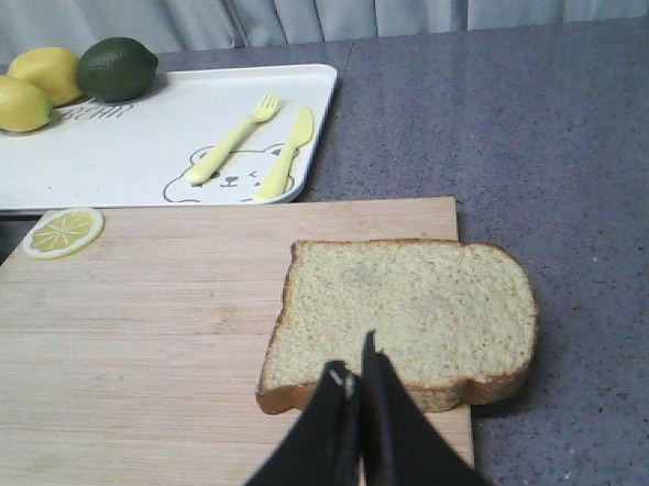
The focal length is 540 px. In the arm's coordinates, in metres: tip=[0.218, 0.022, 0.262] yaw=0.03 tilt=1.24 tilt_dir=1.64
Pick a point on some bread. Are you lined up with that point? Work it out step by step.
Bread: at (407, 313)
Going straight down, the gripper lands: below the picture
Gap right in the picture ≈ 0.013 m
Gap up in the picture ≈ 0.137 m
Picture right, in the arm's axes = (cos(yaw), sin(yaw)) = (cos(0.03), sin(0.03)) = (1.000, 0.030)
Picture up, in the arm's axes = (-sin(yaw), cos(yaw)) = (-0.030, 1.000)
Move = gap right · picture right + gap up · picture up = 0.013 · (1.000, 0.030) + 0.137 · (-0.030, 1.000) = (0.009, 0.137) m
Target = tip + move = (0.218, 0.022) + (0.009, 0.137) = (0.227, 0.159) m
Distance to move = √(0.009² + 0.137²) = 0.137 m
Lined up (within 0.02 m)? 0.137 ≥ 0.02, so no
